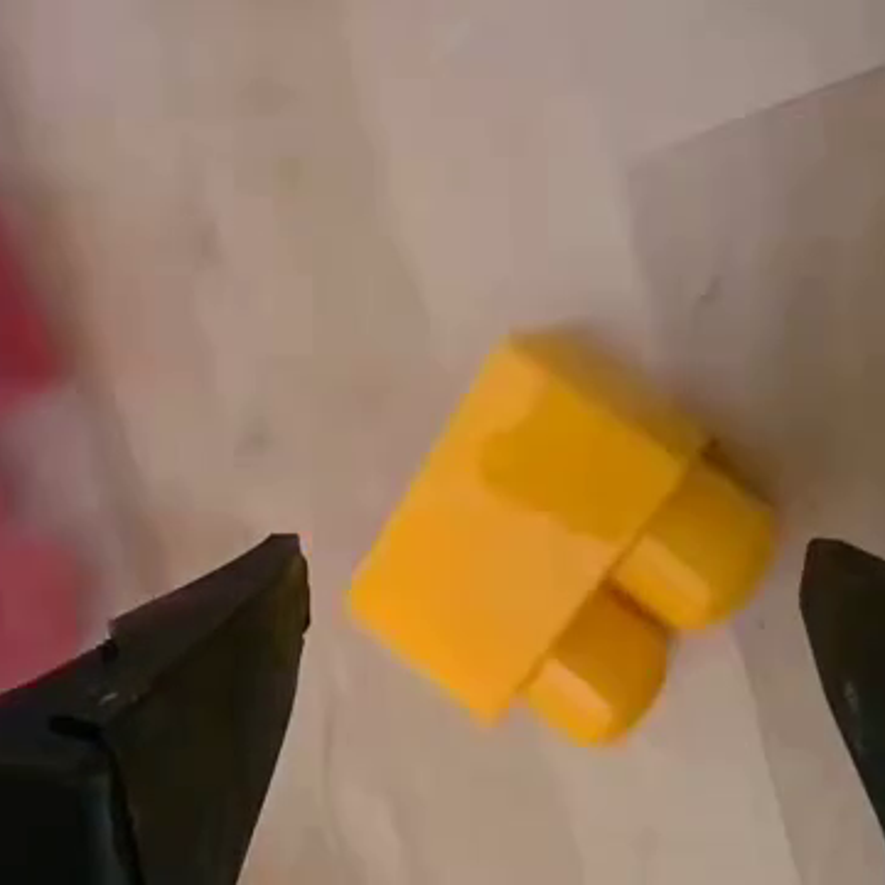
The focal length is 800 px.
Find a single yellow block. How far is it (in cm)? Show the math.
Location: (549, 546)
Edge pixels: (450, 696), (674, 403)
Size in the image = sqrt((674 - 450)^2 + (696 - 403)^2) = 369 px
Real size ≈ 6.6 cm
Distance = focal length * real size / size in the image = 800 * 6.6 / 369 = 14.3 cm
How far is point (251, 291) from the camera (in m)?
0.185
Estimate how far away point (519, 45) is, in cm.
15.0
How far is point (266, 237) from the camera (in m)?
0.181
